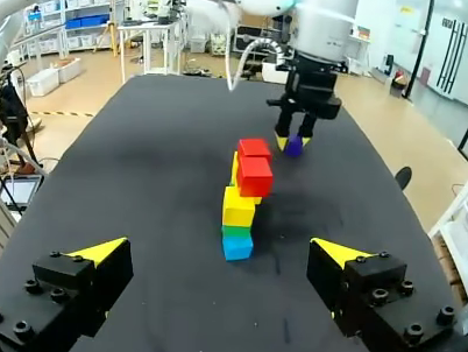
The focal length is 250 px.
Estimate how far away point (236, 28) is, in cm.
329.2
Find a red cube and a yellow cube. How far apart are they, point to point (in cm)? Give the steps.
Red cube: pixel (253, 173), depth: about 23.9 cm
Yellow cube: pixel (238, 213), depth: about 24.7 cm
Difference in the image plane: about 4.5 cm
Depth difference = 24.7 - 23.9 = 0.8 cm
Distance = sqrt(difference in the image plane^2 + depth difference^2) = sqrt(4.5^2 + 0.8^2) = 4.6 cm
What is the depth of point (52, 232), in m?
0.270
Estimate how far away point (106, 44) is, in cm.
371.8
